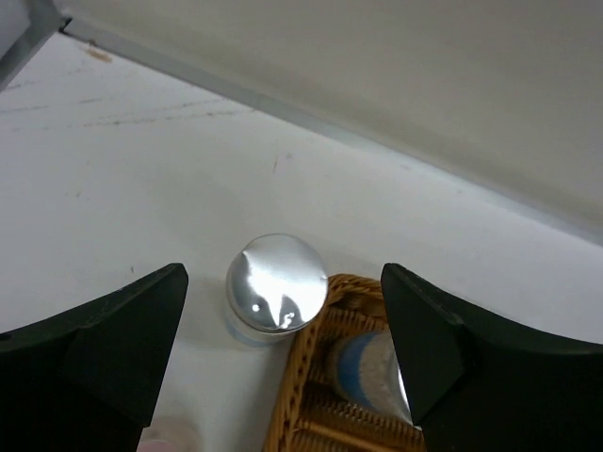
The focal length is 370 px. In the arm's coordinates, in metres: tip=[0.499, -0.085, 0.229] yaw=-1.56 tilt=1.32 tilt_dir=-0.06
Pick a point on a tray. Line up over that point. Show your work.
Tray: at (356, 300)
Where the gripper would land: (260, 305)
Error right in the picture ~ 0.102 m
Error up in the picture ~ 0.033 m
Picture right, in the arm's axes = (cos(yaw), sin(yaw)) = (cos(-1.56), sin(-1.56)) = (0.011, -1.000)
Picture up, in the arm's axes = (-sin(yaw), cos(yaw)) = (1.000, 0.011)
Move = error right * picture right + error up * picture up = 0.102 * (0.011, -1.000) + 0.033 * (1.000, 0.011) = (0.034, -0.102) m
Goal = tip + move = (0.499, -0.085) + (0.034, -0.102) = (0.533, -0.187) m
Length of the move = sqrt(0.034**2 + (-0.102)**2) = 0.108 m
Lined up already (within 0.02 m)? 0.108 >= 0.02, so no
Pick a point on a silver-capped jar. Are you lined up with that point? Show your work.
Silver-capped jar: at (277, 282)
Where the gripper would land: (260, 305)
Error right in the picture ~ 0.009 m
Error up in the picture ~ 0.013 m
Picture right, in the arm's axes = (cos(yaw), sin(yaw)) = (cos(-1.56), sin(-1.56)) = (0.011, -1.000)
Picture up, in the arm's axes = (-sin(yaw), cos(yaw)) = (1.000, 0.011)
Move = error right * picture right + error up * picture up = 0.009 * (0.011, -1.000) + 0.013 * (1.000, 0.011) = (0.013, -0.009) m
Goal = tip + move = (0.499, -0.085) + (0.013, -0.009) = (0.512, -0.094) m
Length of the move = sqrt(0.013**2 + (-0.009)**2) = 0.016 m
Lined up (within 0.02 m)? 0.016 < 0.02, so yes
